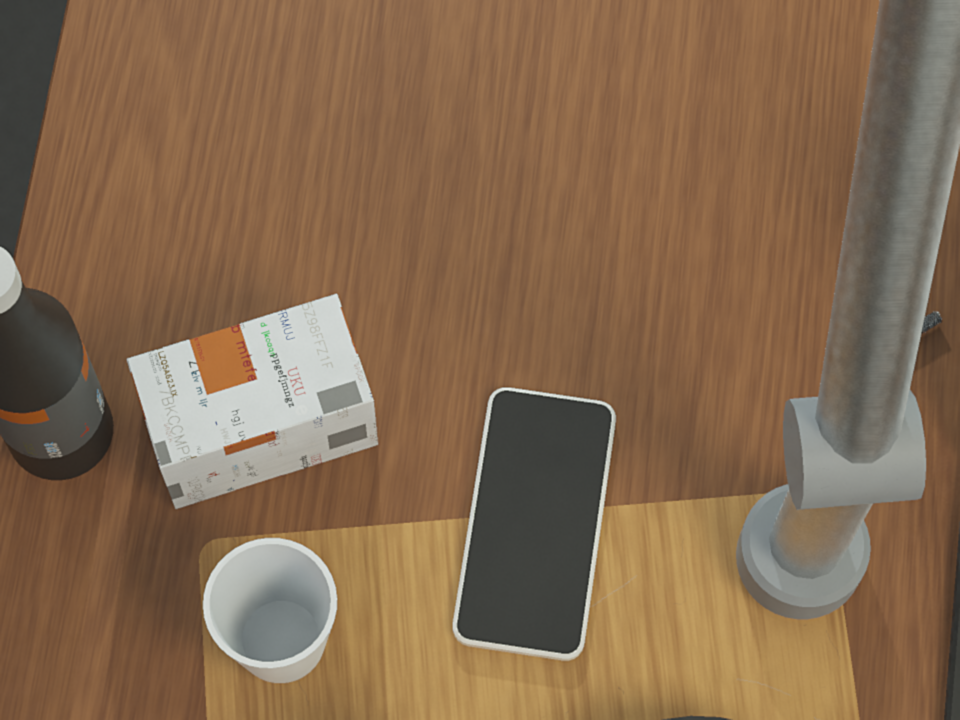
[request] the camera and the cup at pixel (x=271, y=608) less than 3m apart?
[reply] yes
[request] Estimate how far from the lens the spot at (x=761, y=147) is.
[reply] around 1.4m
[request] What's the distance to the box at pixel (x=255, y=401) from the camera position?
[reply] around 1.3m
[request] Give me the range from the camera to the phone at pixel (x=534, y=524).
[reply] around 1.3m
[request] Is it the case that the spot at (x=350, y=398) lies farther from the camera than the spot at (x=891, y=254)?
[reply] yes
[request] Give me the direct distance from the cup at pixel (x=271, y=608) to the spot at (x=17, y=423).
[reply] around 0.2m
